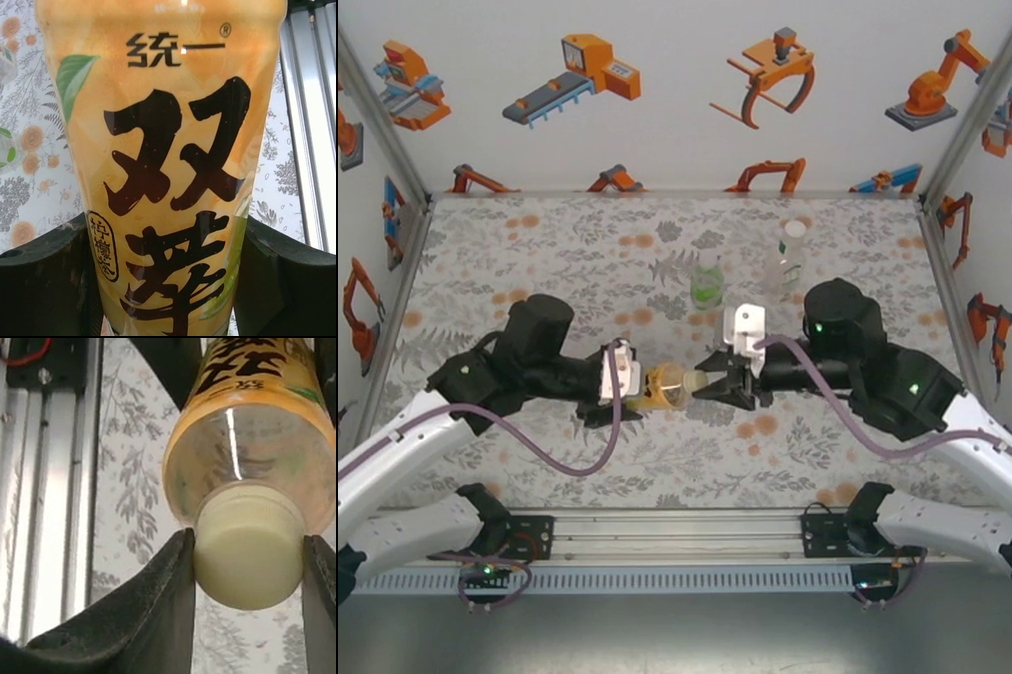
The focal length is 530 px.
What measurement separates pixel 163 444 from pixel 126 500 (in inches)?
2.52

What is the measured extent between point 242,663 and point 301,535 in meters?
0.317

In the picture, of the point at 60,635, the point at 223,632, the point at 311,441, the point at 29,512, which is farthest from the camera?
the point at 29,512

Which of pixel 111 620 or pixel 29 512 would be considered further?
pixel 29 512

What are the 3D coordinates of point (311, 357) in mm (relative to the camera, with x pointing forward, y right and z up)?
(228, 64, 66)

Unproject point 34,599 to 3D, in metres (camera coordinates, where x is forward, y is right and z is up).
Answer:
(0.454, -0.105, -0.074)

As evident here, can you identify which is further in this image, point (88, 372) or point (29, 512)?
point (88, 372)

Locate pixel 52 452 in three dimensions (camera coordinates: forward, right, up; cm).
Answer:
(49.5, -10.1, 4.9)

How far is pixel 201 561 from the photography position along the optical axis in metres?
0.142

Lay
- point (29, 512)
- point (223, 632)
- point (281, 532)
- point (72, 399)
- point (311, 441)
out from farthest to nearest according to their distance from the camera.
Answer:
point (72, 399), point (29, 512), point (223, 632), point (311, 441), point (281, 532)

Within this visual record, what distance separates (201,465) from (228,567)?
3.9 centimetres

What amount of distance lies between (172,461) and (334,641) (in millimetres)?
93

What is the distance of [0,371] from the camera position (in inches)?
20.48

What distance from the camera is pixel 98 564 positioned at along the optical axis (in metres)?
0.462

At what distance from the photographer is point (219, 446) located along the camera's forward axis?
0.163m

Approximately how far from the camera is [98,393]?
516 mm

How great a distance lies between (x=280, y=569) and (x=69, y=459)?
375mm

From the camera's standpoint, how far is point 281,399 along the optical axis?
0.159 m

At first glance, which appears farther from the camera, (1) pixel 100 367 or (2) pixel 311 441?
(1) pixel 100 367

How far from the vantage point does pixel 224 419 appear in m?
0.160

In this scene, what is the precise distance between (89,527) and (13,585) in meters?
0.074

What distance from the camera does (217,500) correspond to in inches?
5.79

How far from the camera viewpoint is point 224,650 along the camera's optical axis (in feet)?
1.434
